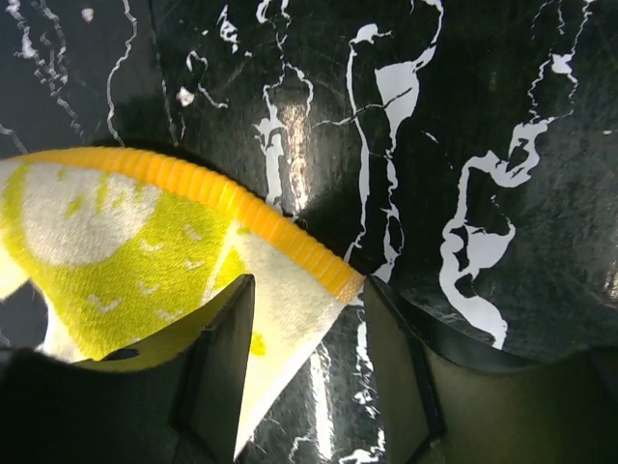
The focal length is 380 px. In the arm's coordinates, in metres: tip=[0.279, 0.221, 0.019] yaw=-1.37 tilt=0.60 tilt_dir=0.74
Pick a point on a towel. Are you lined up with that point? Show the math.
Towel: pixel (127, 237)
Where the gripper would land, going straight down: (312, 279)
Offset right in the image ≈ -0.075 m
Offset up in the image ≈ 0.015 m
Image right, in the arm's axes = (cos(yaw), sin(yaw)) = (cos(-1.37), sin(-1.37)) = (0.199, -0.980)
Image up, in the arm's axes = (-sin(yaw), cos(yaw)) = (0.980, 0.199)
Move = offset right * image right + offset up * image up = -0.075 * (0.199, -0.980) + 0.015 * (0.980, 0.199) = (0.000, 0.076) m
Goal = tip + move = (0.279, 0.221) + (0.000, 0.076) = (0.279, 0.297) m
Distance to move = sqrt(0.000^2 + 0.076^2) = 0.076 m
Lined up (within 0.02 m)? 0.076 >= 0.02, so no
